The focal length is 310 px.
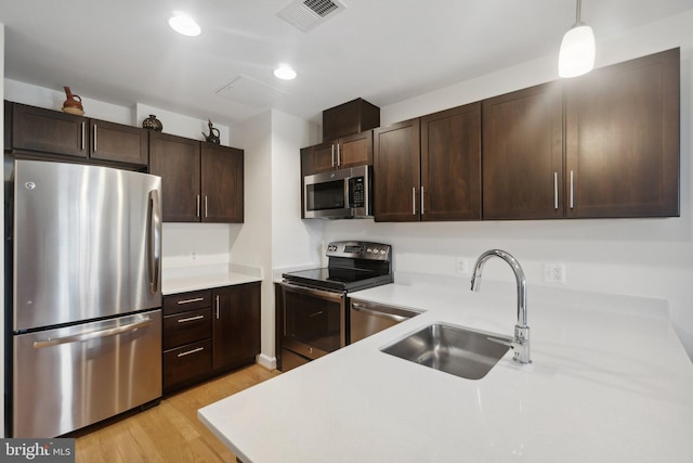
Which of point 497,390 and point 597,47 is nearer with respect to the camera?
point 497,390

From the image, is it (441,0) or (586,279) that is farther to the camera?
(586,279)

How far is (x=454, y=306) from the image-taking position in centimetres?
190

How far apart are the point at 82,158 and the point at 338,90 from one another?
2.00 m

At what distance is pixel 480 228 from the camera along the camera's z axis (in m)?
2.25

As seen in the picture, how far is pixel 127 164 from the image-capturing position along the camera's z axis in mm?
2568

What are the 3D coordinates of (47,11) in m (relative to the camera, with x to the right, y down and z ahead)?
(-1.53, -1.12, 1.59)

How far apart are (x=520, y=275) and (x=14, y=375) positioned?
2666 millimetres

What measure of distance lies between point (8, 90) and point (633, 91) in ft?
12.8

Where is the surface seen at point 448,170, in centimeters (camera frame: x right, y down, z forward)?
(69, -41, 210)

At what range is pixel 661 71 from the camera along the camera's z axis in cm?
143

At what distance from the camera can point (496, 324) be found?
1519 mm

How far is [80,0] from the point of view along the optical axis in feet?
4.96

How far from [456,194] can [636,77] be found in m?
1.00

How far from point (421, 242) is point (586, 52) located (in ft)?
5.58

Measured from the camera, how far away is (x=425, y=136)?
2207mm

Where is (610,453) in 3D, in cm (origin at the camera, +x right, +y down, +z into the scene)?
(55, 46, 65)

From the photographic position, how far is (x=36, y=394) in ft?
5.97

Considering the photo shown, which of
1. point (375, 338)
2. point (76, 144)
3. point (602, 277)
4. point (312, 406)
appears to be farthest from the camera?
point (76, 144)

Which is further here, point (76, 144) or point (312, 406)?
point (76, 144)

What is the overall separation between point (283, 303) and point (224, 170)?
1.42 m

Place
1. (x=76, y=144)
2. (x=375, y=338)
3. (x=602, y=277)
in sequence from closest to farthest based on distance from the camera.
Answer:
(x=375, y=338) → (x=602, y=277) → (x=76, y=144)

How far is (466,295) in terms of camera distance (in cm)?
221
